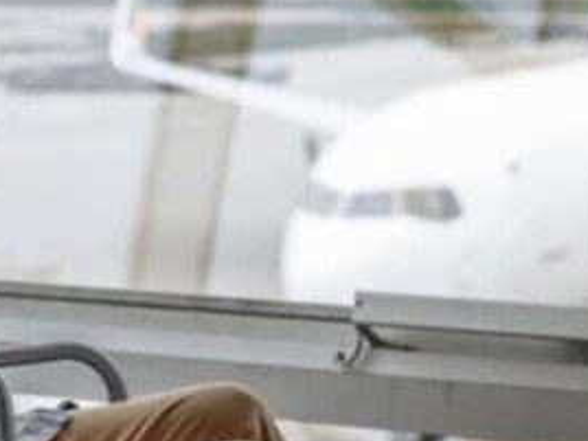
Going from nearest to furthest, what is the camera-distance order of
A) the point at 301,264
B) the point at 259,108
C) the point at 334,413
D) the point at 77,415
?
the point at 77,415 → the point at 334,413 → the point at 301,264 → the point at 259,108

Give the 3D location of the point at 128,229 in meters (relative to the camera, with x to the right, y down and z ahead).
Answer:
(-0.30, 0.02, 3.49)

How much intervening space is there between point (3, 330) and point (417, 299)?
612mm

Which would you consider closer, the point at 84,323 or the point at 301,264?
the point at 84,323

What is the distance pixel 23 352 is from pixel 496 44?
7.12ft

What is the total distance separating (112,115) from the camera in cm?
348

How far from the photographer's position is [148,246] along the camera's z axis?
11.5 feet

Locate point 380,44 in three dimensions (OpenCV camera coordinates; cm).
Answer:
(18, -36, 399)

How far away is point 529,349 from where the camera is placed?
2.39m

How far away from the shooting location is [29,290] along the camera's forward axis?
2.74 m

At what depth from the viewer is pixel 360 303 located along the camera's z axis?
2465 millimetres

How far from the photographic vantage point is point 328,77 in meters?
4.03

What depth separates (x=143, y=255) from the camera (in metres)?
3.45

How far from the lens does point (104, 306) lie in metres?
2.70

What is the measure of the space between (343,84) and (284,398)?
1.67 meters

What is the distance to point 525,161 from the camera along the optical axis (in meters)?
3.96

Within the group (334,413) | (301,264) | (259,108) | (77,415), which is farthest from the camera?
(259,108)

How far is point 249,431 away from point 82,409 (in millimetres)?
182

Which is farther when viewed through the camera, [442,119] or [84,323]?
[442,119]

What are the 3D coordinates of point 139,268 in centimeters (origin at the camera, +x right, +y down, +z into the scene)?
(-27, 8, 341)

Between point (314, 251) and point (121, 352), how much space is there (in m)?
0.83

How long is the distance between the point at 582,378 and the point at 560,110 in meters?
1.58

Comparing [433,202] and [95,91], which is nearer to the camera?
[95,91]
